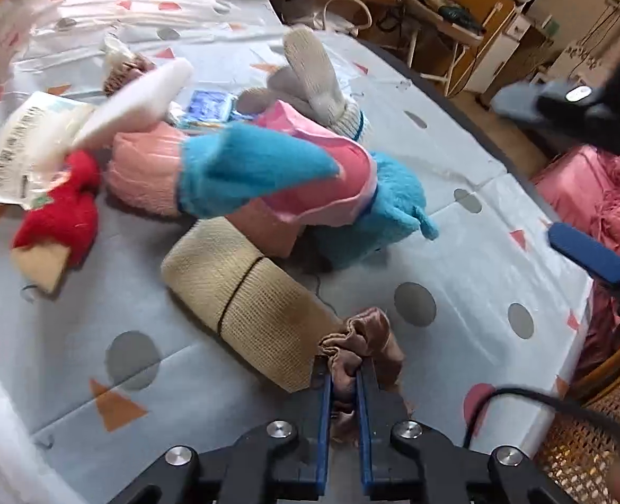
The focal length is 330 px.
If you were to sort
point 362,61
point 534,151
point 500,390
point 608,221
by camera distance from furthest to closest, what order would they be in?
point 534,151, point 608,221, point 362,61, point 500,390

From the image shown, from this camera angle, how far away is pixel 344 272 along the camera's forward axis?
0.680 ft

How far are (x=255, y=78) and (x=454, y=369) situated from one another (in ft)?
1.065

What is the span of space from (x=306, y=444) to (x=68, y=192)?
0.560 feet

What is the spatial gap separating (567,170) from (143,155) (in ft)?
3.039

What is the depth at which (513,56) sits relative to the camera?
171.8 centimetres

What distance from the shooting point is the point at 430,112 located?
372 mm

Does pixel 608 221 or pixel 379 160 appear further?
pixel 608 221

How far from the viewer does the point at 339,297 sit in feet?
0.644

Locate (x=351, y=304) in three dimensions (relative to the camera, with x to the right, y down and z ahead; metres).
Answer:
(0.025, 0.032, 0.195)

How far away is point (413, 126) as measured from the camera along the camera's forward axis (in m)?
0.333

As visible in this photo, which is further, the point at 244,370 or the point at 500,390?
the point at 500,390

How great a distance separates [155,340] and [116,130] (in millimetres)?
132

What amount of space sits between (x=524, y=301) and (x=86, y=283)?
1.085 feet

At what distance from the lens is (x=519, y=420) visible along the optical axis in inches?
6.90

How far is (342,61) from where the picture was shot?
37.7cm

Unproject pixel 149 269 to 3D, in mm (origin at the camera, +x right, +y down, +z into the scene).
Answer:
(-95, 9, 175)

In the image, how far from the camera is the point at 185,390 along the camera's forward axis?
144mm

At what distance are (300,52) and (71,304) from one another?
204 mm

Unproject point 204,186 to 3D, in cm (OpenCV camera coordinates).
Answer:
(-3.6, -2.3, 10.7)

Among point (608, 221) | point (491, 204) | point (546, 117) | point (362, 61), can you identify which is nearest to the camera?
point (546, 117)

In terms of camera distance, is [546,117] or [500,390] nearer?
[546,117]

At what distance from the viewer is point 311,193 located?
0.436ft
